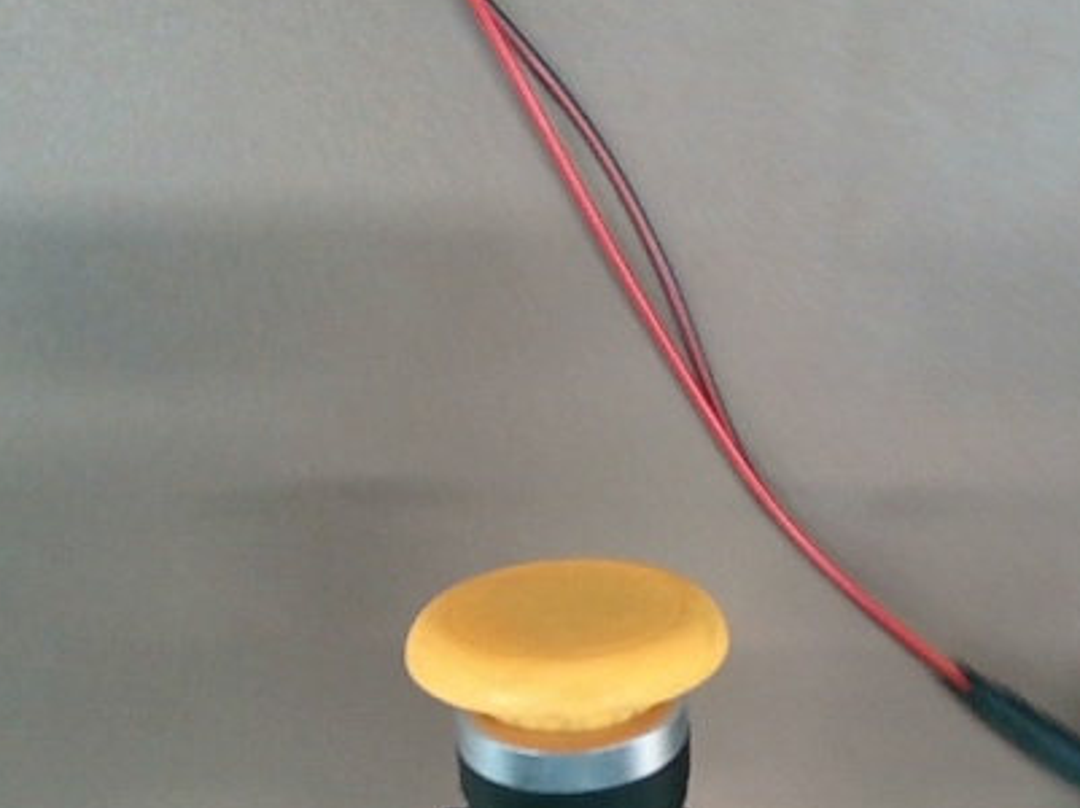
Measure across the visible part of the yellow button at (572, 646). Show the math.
Real size ~ 4.0 cm
Edges: (408, 646), (725, 646)
Apparent size = 725 - 408 = 317 px
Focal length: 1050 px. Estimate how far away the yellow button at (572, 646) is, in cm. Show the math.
Depth = focal length * real size / apparent size = 1050 * 4.0 / 317 = 13.2 cm
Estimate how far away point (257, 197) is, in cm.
20.2
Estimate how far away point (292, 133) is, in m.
0.198
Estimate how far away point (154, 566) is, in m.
0.226
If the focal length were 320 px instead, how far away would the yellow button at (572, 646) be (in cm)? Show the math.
Depth = focal length * real size / apparent size = 320 * 4.0 / 317 = 4.0 cm
